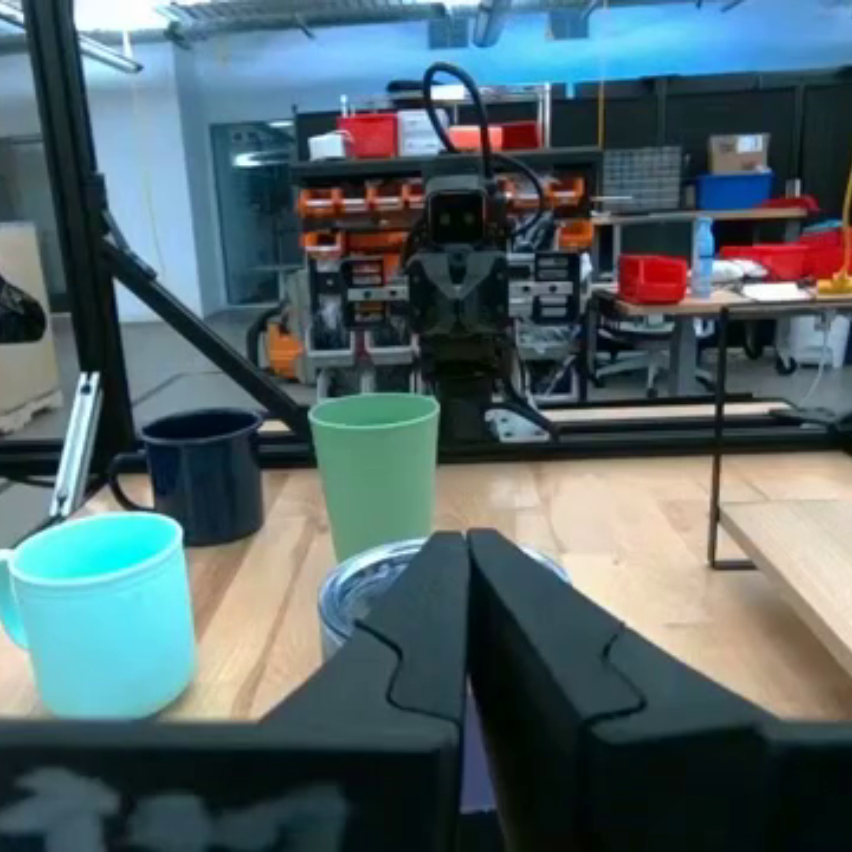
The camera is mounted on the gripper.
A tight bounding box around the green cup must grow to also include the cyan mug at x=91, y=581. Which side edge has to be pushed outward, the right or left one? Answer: left
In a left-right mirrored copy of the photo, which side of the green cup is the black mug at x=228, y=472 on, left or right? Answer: right
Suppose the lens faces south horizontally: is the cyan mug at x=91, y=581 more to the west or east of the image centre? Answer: east
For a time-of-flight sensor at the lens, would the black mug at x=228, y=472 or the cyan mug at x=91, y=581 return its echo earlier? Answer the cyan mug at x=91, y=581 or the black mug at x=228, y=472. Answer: the cyan mug
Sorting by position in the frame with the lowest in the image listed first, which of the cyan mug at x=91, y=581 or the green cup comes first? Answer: the cyan mug
